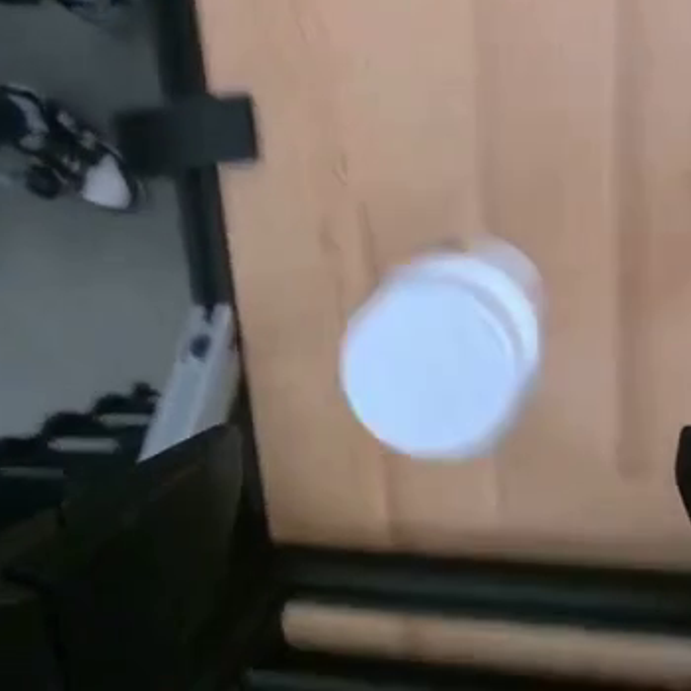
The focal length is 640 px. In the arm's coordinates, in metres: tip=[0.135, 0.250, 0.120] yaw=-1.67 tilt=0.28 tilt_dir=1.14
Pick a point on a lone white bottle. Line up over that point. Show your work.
Lone white bottle: at (441, 352)
Spot straight below the gripper: (498, 375)
Gap right in the image ≈ -0.014 m
Gap up in the image ≈ 0.005 m
Image right, in the arm's axes = (cos(yaw), sin(yaw)) = (cos(-1.67), sin(-1.67)) = (-0.099, -0.995)
Image up, in the arm's axes = (-sin(yaw), cos(yaw)) = (0.995, -0.099)
Move = gap right × image right + gap up × image up = -0.014 × (-0.099, -0.995) + 0.005 × (0.995, -0.099) = (0.006, 0.013) m
New position = tip + move = (0.135, 0.250) + (0.006, 0.013) = (0.141, 0.263) m
Distance to move = √(0.006² + 0.013²) = 0.014 m
Already lined up (within 0.02 m)? 0.014 < 0.02, so yes
